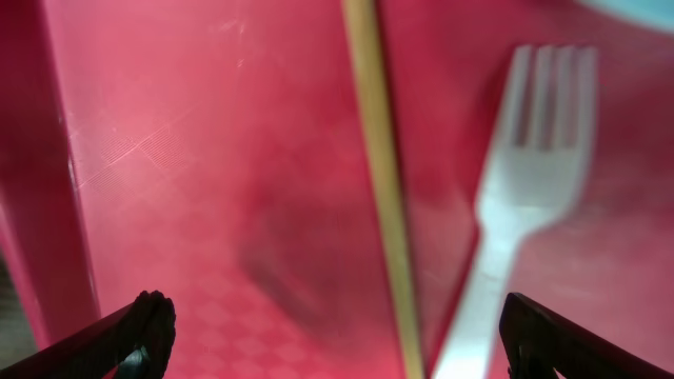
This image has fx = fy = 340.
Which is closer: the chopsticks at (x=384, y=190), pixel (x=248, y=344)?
the chopsticks at (x=384, y=190)
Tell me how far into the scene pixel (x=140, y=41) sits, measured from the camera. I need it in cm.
8.8 centimeters
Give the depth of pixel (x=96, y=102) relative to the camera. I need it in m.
0.097 meters
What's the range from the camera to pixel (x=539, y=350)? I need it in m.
0.077 meters
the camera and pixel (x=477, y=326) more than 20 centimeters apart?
no
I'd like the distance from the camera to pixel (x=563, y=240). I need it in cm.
11.8 centimeters
